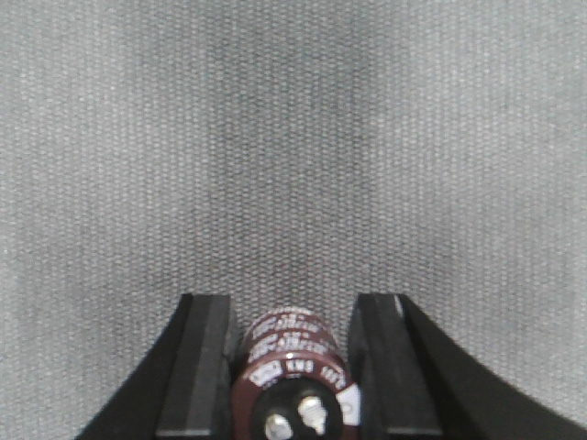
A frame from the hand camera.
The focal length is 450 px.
The point at [422, 394] or the point at [82, 206]: which one is farther away from the camera? The point at [82, 206]
In this picture, how far from the camera is the point at [339, 286]? Roughly 5.6 inches
From the camera, how far is the point at [350, 154]? Roughly 5.5 inches
From this vantage point, how far off is the point at [339, 325]? Roughly 5.6 inches
Measure the point at [350, 154] to the point at [473, 304], straight line. Roughly 2.4 inches
Need depth of the point at [483, 41] from the camera. Roughly 5.5 inches
Measure how far the point at [339, 325] and the point at [82, 206] are from each other. Roughly 3.5 inches
